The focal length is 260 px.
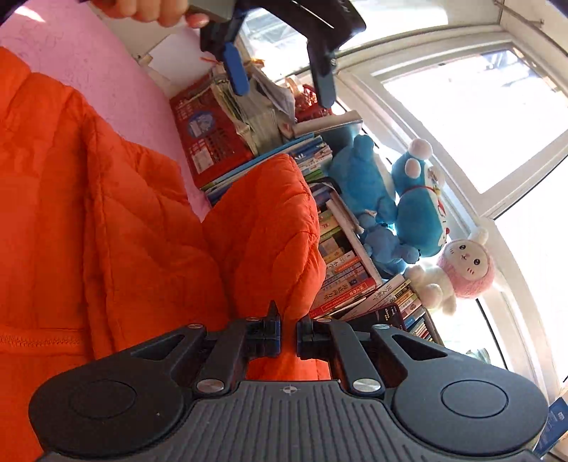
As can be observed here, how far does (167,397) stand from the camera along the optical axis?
0.049 m

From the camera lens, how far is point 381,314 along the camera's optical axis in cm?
48.3

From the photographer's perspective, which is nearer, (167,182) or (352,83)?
(167,182)

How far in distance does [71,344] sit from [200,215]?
0.411m

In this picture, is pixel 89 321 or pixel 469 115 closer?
pixel 89 321

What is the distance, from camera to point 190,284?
203mm

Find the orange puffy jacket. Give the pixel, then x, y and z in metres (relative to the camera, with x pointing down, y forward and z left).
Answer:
(116, 248), at (0.002, 0.143, 0.109)

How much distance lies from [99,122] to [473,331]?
2.644 feet

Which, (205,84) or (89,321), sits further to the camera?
(205,84)

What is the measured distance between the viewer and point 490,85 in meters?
0.745

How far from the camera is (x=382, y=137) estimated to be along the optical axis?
2.474 feet

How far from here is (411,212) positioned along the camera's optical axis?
0.502 meters

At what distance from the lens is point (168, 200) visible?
23.4 centimetres

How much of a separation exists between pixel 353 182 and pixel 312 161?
0.097m

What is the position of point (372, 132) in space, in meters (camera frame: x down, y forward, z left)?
(-0.358, 0.770, -0.263)

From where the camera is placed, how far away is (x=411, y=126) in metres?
0.713

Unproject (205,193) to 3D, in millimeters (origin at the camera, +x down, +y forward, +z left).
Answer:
(-116, 577, 193)

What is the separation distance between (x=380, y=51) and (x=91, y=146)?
1.105 metres
